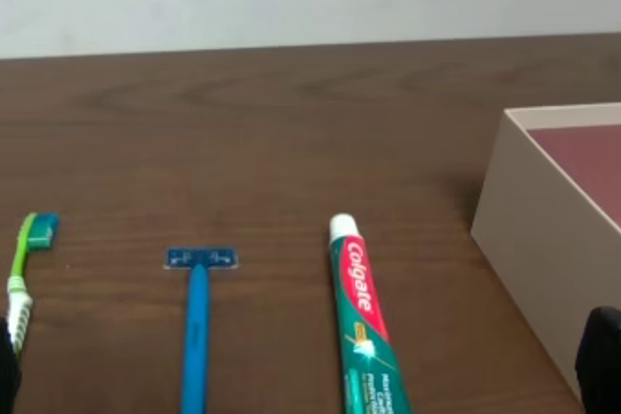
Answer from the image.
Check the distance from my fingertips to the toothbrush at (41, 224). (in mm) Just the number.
308
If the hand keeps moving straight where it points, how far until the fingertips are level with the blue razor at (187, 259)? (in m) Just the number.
0.208
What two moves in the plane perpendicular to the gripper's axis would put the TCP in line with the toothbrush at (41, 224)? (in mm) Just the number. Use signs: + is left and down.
(+149, +140)
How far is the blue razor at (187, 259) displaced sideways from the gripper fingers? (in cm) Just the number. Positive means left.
+5.6
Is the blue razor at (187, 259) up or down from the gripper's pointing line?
down
